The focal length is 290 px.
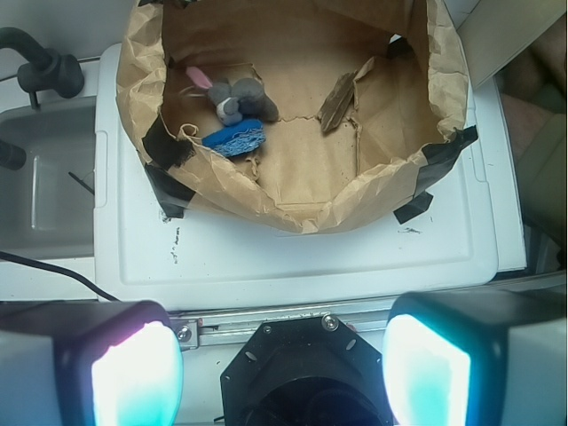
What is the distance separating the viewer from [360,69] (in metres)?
0.29

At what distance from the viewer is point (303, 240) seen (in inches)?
11.31

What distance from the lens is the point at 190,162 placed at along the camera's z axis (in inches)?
6.84

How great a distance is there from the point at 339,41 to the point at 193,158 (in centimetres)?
22.4

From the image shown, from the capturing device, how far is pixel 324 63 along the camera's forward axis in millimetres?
300

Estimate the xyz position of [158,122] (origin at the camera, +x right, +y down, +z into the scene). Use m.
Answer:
(-0.065, -0.056, 0.170)

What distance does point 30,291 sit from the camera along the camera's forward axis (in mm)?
306

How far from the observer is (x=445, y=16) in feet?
0.59

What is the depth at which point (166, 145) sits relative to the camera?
172 millimetres

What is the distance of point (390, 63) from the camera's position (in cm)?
29.1

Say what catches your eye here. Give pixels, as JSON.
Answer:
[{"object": "wood chip", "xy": [338, 102]}]

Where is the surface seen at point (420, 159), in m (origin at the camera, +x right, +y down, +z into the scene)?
(0.088, -0.034, 0.168)
